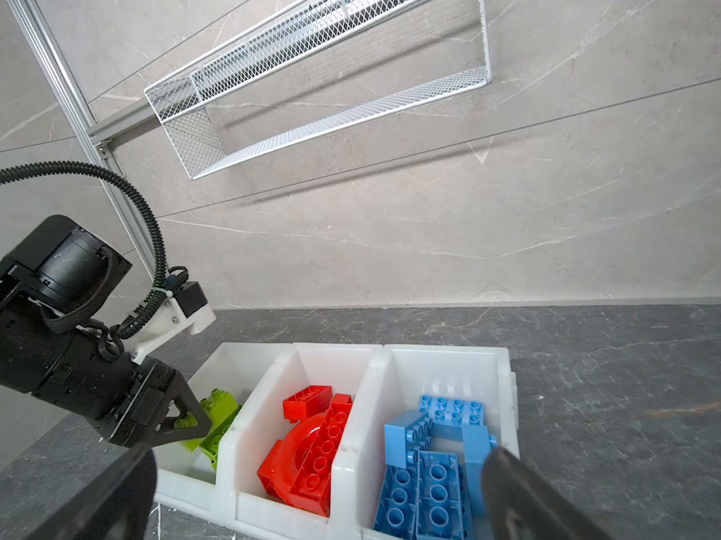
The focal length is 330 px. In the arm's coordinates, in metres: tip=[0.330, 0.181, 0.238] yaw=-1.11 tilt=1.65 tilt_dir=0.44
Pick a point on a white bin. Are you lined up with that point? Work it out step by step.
White bin: at (385, 374)
Where the gripper would land, going straight down: below the picture
Offset right in the picture: about 0.029 m
Offset up in the picture: about 0.200 m
Picture right, in the arm's axes = (cos(yaw), sin(yaw)) = (cos(-1.11), sin(-1.11)) = (0.445, -0.896)
Picture up, in the arm's axes = (-sin(yaw), cos(yaw)) = (0.896, 0.445)
Move = offset right * picture right + offset up * picture up = 0.029 * (0.445, -0.896) + 0.200 * (0.896, 0.445) = (0.192, 0.063) m
Target = tip + move = (0.330, 0.181) + (0.192, 0.063) = (0.522, 0.244) m
Length of the move = sqrt(0.192^2 + 0.063^2) = 0.202 m
Lined up (within 0.02 m)? 0.202 >= 0.02, so no
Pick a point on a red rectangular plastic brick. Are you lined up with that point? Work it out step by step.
Red rectangular plastic brick: at (306, 403)
Where the gripper would land, going straight down: below the picture
Offset right in the picture: about -0.061 m
Offset up in the picture: about 0.218 m
Picture right, in the arm's axes = (cos(yaw), sin(yaw)) = (cos(-1.11), sin(-1.11)) = (0.445, -0.896)
Picture up, in the arm's axes = (-sin(yaw), cos(yaw)) = (0.896, 0.445)
Move = offset right * picture right + offset up * picture up = -0.061 * (0.445, -0.896) + 0.218 * (0.896, 0.445) = (0.168, 0.152) m
Target = tip + move = (0.330, 0.181) + (0.168, 0.152) = (0.498, 0.333) m
Length of the move = sqrt(0.168^2 + 0.152^2) = 0.227 m
Lined up (within 0.02 m)? 0.227 >= 0.02, so no
